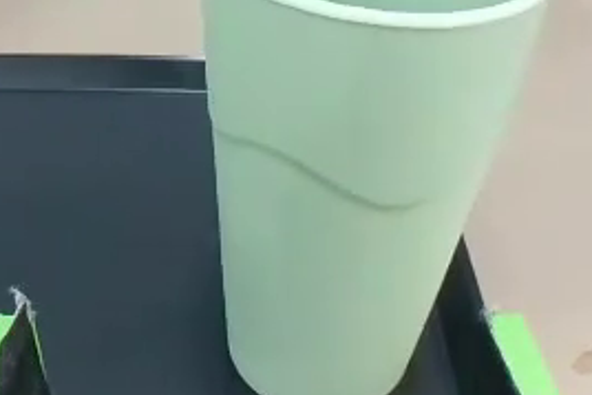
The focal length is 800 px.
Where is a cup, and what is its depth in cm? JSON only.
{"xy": [341, 155], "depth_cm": 17.4}
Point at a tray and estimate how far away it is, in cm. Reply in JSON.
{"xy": [51, 177], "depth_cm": 34.1}
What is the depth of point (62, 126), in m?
0.369
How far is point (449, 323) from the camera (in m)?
0.281
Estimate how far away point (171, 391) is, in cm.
25.7
